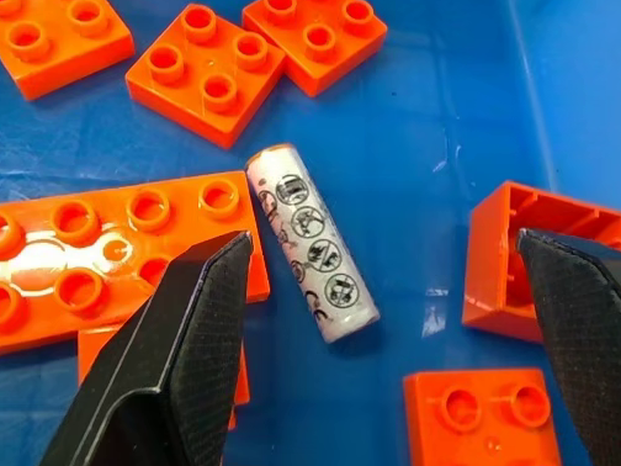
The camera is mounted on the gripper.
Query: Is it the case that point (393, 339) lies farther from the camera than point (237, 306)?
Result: yes
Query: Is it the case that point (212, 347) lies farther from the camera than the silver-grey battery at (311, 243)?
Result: no
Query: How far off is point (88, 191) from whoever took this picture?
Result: Roughly 12.6 cm.
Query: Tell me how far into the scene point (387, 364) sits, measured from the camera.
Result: Its depth is about 12.4 cm.
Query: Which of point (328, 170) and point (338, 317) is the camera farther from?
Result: Point (328, 170) is the farther one.
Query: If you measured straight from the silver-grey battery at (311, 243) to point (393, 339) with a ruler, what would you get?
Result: Straight line: 3.3 cm.
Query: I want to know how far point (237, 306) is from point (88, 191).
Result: It's about 5.8 cm.
